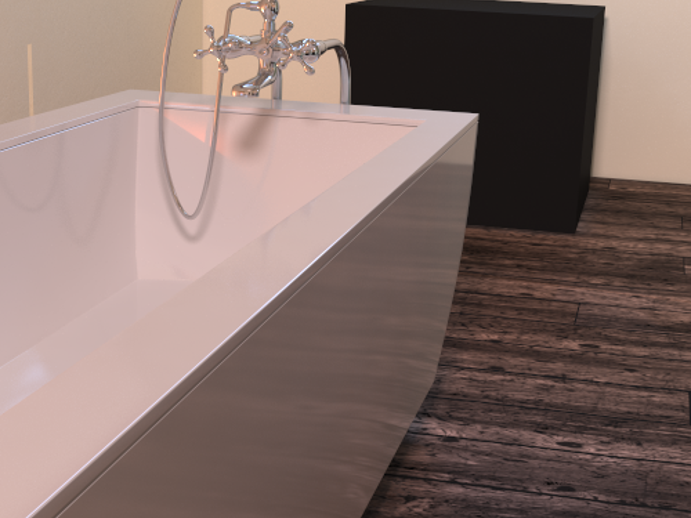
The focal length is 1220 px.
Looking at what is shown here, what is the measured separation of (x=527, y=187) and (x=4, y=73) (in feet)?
5.89

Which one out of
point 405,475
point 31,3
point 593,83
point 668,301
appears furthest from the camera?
point 593,83

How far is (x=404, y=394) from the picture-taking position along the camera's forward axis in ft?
7.26

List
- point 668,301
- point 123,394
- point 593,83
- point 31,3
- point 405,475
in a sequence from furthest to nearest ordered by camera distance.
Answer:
point 593,83 > point 31,3 > point 668,301 > point 405,475 > point 123,394

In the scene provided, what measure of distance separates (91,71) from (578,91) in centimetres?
180

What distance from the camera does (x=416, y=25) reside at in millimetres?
4247

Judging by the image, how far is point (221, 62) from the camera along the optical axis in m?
2.34

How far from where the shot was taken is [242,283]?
52.2 inches

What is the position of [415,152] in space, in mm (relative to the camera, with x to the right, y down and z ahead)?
(122, -185, 2123)

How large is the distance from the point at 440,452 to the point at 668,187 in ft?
9.85

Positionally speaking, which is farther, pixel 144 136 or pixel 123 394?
pixel 144 136

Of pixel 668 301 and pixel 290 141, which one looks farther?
pixel 668 301

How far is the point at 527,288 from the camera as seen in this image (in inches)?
144

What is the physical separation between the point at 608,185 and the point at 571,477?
2.94m

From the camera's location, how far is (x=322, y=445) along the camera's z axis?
62.8 inches

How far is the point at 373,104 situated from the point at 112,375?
3380mm

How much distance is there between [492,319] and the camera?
132 inches

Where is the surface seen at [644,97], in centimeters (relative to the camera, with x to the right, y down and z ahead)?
(129, -70, 519)

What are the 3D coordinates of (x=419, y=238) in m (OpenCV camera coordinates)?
(0.13, -0.04, 2.07)

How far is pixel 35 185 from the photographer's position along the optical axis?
2.23 m

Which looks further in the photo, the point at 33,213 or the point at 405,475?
the point at 405,475

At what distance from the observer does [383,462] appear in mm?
2148

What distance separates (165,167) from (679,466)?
1.20m
